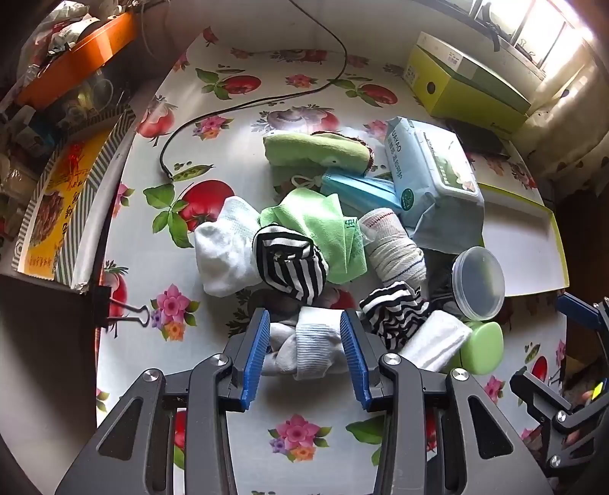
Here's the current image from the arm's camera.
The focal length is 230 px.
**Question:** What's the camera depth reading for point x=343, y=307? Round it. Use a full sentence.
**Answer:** The camera is separated from point x=343, y=307 by 22cm.

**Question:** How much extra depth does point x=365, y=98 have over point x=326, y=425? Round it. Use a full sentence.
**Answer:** Behind point x=326, y=425, at a greater camera distance, sits point x=365, y=98, by 14cm.

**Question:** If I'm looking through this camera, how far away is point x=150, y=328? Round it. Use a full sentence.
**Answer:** Point x=150, y=328 appears at a camera distance of 20cm.

